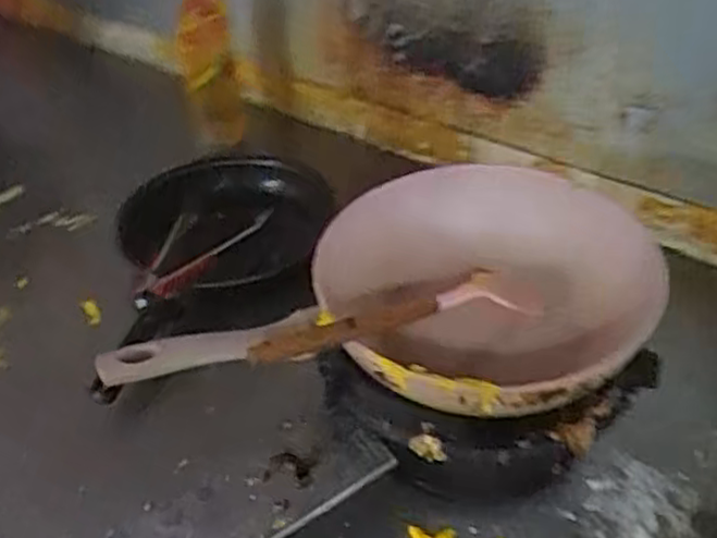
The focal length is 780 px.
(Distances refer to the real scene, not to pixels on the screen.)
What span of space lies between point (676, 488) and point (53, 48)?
4.690 feet

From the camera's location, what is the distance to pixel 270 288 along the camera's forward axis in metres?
0.915

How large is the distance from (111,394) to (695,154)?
72.4cm

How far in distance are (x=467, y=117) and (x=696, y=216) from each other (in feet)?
1.097

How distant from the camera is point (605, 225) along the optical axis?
2.372ft

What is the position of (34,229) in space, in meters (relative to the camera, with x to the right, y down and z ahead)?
(-0.498, -0.061, 1.203)

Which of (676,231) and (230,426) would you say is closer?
(230,426)

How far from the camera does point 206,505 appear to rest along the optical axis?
0.682 metres

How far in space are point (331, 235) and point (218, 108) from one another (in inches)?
25.25

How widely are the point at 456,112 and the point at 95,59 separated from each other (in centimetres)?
82.4

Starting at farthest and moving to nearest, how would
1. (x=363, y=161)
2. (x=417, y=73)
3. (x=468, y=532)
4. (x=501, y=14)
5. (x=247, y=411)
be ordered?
(x=363, y=161), (x=417, y=73), (x=501, y=14), (x=247, y=411), (x=468, y=532)

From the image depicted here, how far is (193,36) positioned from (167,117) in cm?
19.9

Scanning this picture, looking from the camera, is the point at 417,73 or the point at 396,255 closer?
the point at 396,255

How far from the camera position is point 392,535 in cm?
72.9

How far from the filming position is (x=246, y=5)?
1.481 metres

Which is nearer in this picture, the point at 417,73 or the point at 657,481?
the point at 657,481

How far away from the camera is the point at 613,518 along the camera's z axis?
0.735 m

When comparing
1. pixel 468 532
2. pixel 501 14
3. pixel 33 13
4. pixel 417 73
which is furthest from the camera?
pixel 33 13

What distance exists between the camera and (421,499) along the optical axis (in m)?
0.764

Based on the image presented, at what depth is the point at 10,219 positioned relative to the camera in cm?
121.7

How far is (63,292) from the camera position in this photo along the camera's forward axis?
113.1 cm

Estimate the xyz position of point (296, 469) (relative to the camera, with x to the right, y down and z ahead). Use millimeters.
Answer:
(-56, 180, 701)

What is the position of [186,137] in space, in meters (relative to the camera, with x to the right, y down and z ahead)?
(-0.308, -0.235, 1.399)
